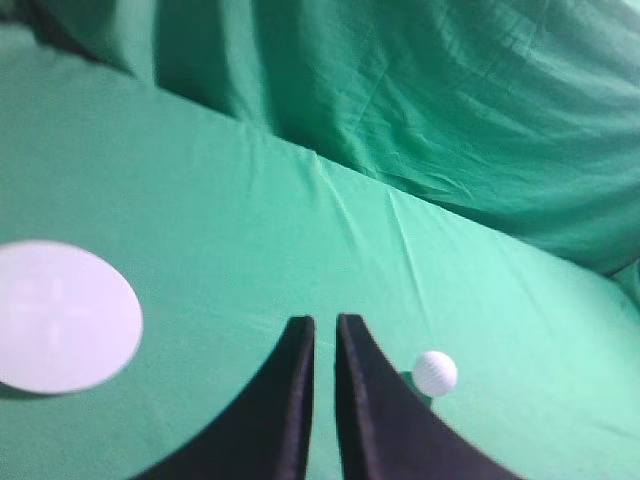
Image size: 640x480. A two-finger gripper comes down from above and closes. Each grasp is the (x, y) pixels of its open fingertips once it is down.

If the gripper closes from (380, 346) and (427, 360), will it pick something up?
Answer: No

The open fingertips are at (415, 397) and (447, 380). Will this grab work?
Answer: Yes

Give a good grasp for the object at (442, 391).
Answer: [[402, 355], [450, 407]]

